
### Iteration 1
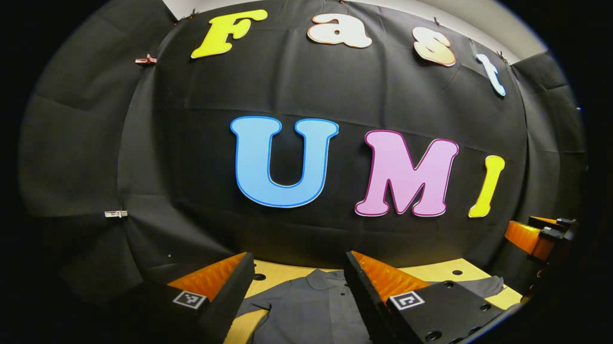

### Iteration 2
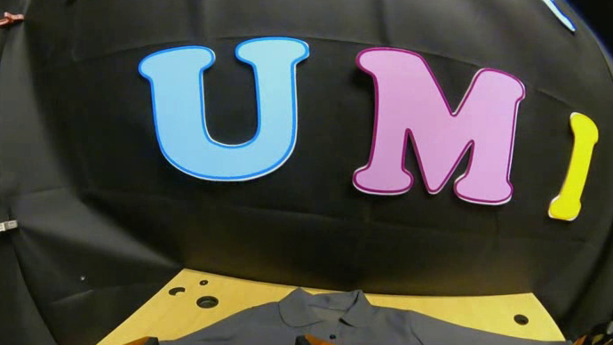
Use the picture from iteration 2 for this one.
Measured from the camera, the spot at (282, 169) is 54.0 centimeters away.
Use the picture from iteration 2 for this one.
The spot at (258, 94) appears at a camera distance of 49.6 centimeters.
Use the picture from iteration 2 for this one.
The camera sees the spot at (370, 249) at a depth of 58.9 centimeters.
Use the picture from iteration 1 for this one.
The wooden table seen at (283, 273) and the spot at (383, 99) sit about 77.0 centimeters from each other.
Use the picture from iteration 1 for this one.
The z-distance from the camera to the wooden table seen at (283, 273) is 63.0 centimeters.
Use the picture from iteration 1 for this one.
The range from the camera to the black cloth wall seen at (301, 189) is 58.1 centimeters.
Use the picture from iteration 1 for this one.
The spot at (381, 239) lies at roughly 60.5 centimeters from the camera.
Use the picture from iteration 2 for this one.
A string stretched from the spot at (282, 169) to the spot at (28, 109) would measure 70.7 centimeters.
